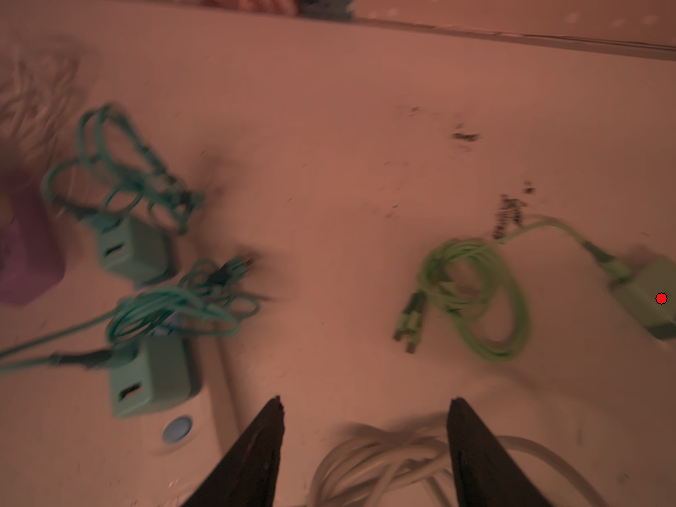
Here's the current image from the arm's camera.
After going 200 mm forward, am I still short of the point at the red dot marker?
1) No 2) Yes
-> 1
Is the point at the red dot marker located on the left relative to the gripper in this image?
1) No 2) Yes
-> 1
